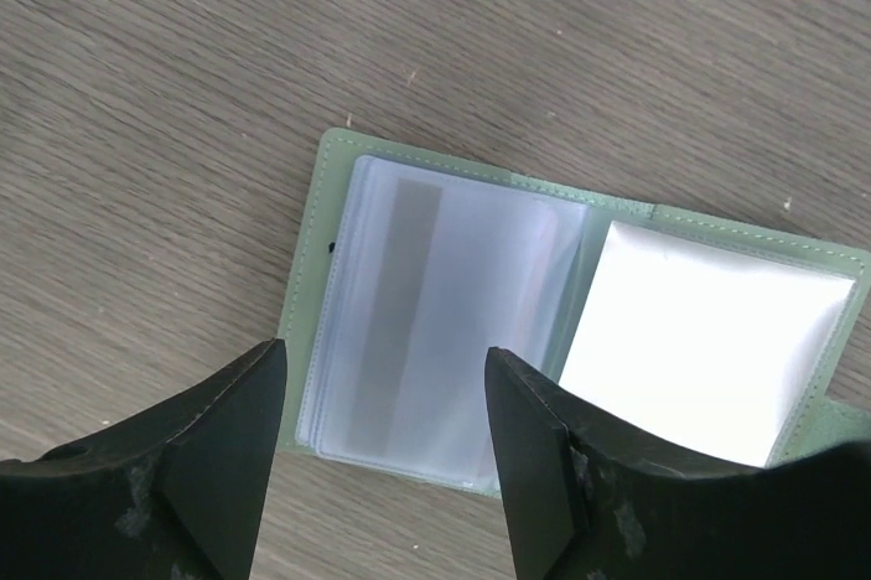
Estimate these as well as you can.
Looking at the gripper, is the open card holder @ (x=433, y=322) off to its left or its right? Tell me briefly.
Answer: Confirmed: right.
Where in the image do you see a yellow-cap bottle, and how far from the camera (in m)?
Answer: I can't spot any yellow-cap bottle.
